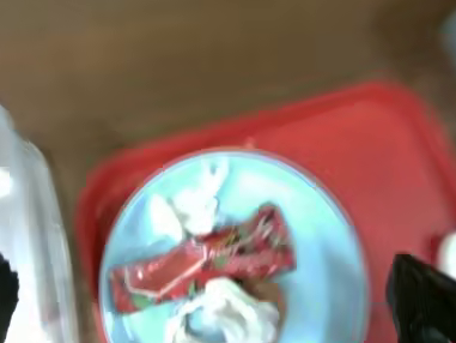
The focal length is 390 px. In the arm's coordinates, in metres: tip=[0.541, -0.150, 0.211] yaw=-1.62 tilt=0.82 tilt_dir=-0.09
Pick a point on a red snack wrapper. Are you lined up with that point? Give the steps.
Red snack wrapper: at (207, 264)
Where the gripper would land, going straight down: (187, 279)
Gap right in the picture ≈ 0.013 m
Gap up in the picture ≈ 0.011 m
Picture right, in the arm's axes = (cos(yaw), sin(yaw)) = (cos(-1.62), sin(-1.62)) = (-0.049, -0.999)
Picture up, in the arm's axes = (-sin(yaw), cos(yaw)) = (0.999, -0.049)
Move = gap right * picture right + gap up * picture up = 0.013 * (-0.049, -0.999) + 0.011 * (0.999, -0.049) = (0.010, -0.014) m
New position = tip + move = (0.541, -0.150) + (0.010, -0.014) = (0.551, -0.164) m
Length of the move = sqrt(0.010^2 + (-0.014)^2) = 0.017 m
Lined up (within 0.02 m)? 0.017 < 0.02, so yes
